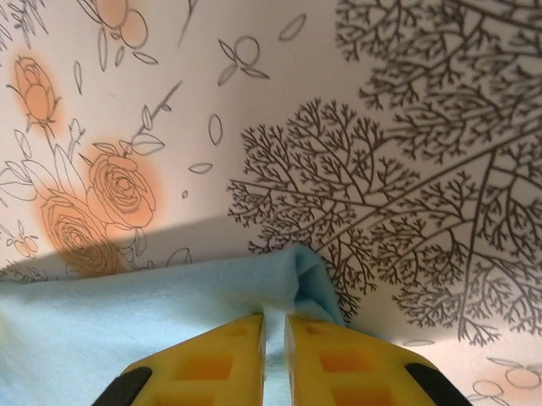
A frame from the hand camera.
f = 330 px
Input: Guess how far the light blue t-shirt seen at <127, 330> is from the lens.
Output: 12.3 centimetres.
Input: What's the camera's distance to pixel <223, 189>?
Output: 8.8 centimetres.
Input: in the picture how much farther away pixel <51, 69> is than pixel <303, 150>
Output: 2.0 centimetres.
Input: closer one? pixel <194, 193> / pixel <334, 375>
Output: Pixel <334, 375>.
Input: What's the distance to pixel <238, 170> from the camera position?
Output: 8.3 centimetres.
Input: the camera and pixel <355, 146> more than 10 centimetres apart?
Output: No.
